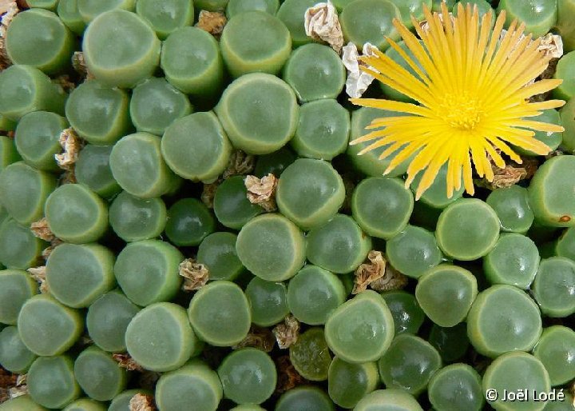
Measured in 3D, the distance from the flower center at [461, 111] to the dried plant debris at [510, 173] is 0.6 inches.
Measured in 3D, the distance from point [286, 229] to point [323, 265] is 0.4 inches.
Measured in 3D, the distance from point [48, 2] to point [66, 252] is 2.0 inches.
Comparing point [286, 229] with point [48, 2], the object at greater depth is point [48, 2].
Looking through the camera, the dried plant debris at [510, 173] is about 6.2 inches away.
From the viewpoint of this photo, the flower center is 6.2 inches away.
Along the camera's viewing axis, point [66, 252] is 6.2 inches out.
